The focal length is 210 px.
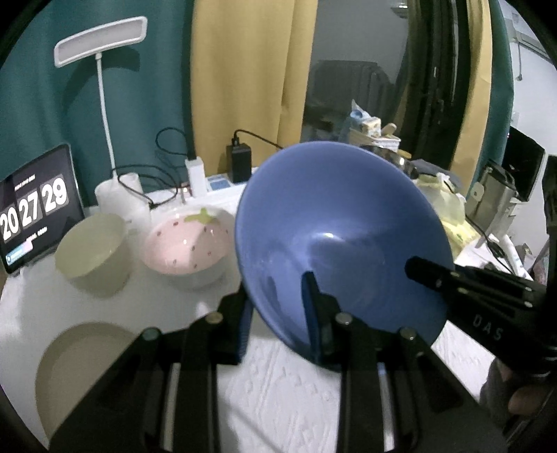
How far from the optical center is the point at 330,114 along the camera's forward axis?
708mm

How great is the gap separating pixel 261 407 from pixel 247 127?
1.385 ft

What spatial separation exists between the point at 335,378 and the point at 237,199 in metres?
0.323

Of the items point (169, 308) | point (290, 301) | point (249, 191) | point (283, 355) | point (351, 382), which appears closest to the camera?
point (351, 382)

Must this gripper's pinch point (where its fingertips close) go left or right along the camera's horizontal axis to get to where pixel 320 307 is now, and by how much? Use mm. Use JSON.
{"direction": "right", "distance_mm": 19}

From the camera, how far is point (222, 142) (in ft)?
1.236

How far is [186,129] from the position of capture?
0.368 metres

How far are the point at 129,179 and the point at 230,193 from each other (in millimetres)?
190

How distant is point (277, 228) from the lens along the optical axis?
6.52 inches

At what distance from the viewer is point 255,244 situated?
0.426 feet

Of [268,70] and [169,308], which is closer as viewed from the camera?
[169,308]

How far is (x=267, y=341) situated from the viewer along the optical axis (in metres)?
0.190

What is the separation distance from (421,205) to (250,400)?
9.01 inches

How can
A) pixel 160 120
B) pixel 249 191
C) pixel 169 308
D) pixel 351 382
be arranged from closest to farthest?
pixel 351 382
pixel 249 191
pixel 169 308
pixel 160 120

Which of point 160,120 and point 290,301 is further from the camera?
point 160,120

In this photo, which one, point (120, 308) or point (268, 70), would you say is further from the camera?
point (268, 70)

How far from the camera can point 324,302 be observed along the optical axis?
0.092m

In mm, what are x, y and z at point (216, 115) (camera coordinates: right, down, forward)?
(-109, -196, 335)

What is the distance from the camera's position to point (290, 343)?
0.083m

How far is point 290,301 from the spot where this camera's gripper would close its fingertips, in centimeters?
2.8

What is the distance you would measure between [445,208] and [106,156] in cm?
58.8

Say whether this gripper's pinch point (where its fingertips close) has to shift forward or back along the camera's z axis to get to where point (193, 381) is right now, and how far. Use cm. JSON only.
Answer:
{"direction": "back", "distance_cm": 8.4}

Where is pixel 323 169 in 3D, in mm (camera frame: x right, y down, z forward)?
(39, -47, 173)

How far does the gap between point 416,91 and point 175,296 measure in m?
1.232

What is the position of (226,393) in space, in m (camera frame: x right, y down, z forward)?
(-0.045, 0.150, 0.143)

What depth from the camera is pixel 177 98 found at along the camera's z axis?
0.322 m

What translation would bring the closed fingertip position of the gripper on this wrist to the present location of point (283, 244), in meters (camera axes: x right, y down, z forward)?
(0.005, -0.019, 0.043)
